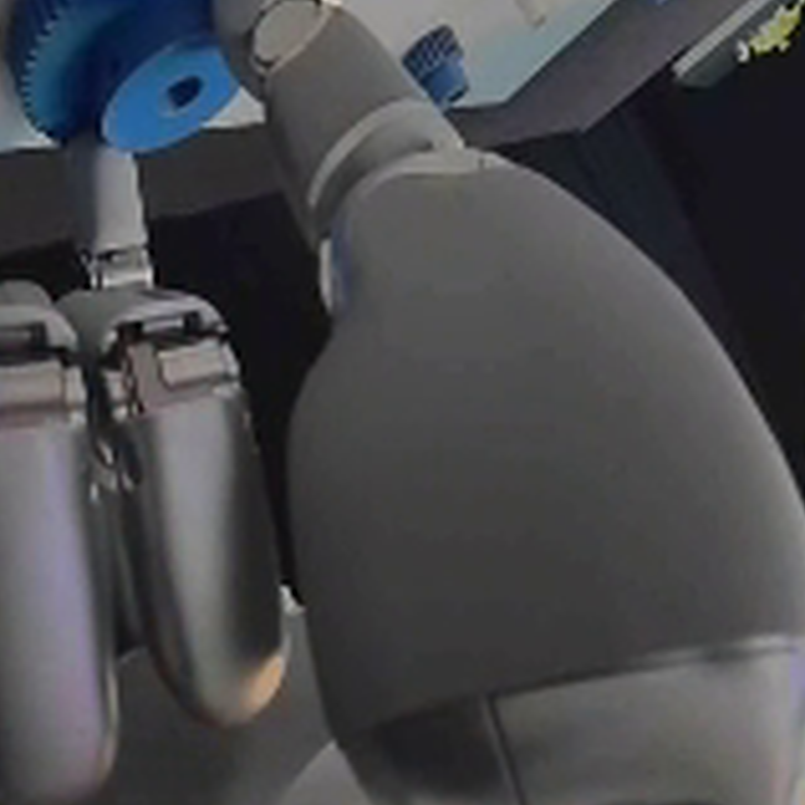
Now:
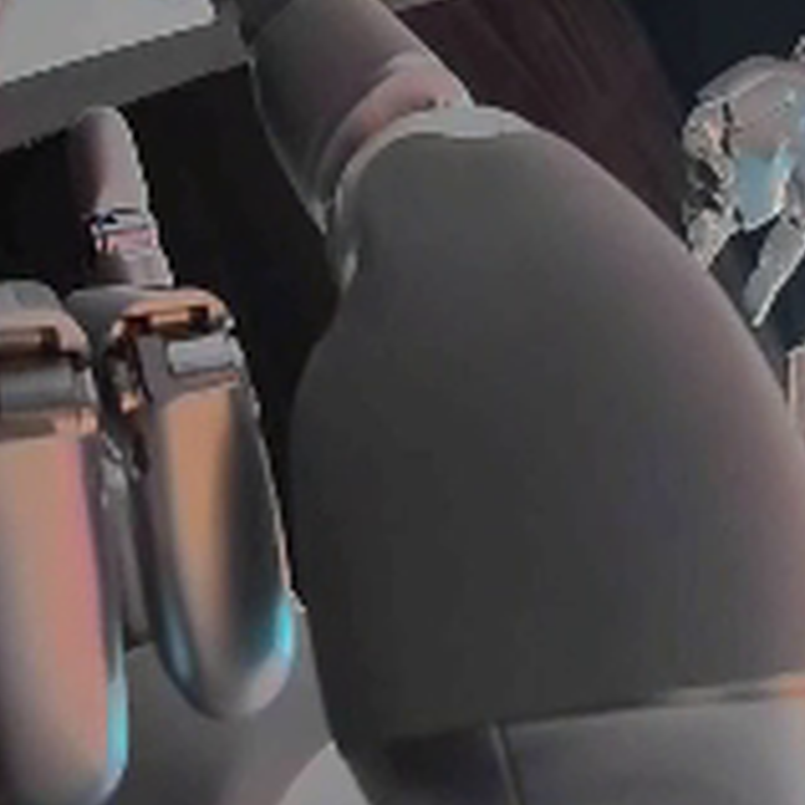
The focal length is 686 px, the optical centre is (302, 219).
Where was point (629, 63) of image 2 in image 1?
[668, 237]
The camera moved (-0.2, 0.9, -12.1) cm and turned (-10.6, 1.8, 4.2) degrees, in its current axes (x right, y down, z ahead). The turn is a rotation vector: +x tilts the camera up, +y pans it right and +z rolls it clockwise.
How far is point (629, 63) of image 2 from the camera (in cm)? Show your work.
Match in image 1: (668, 237)
Lens distortion: too large to triangulate
Depth: about 246.6 cm
